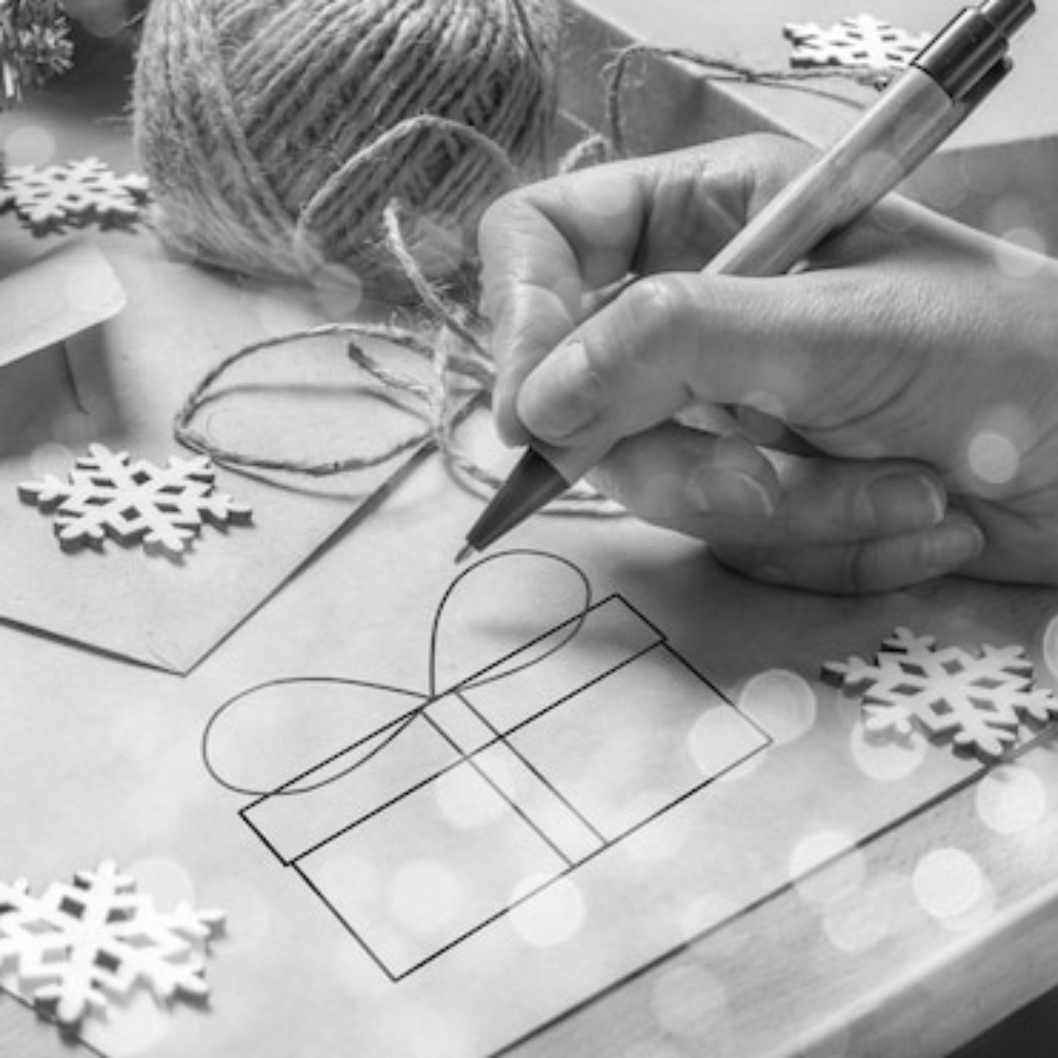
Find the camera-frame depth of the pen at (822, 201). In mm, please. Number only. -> 496
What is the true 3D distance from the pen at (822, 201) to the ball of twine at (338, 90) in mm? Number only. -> 98
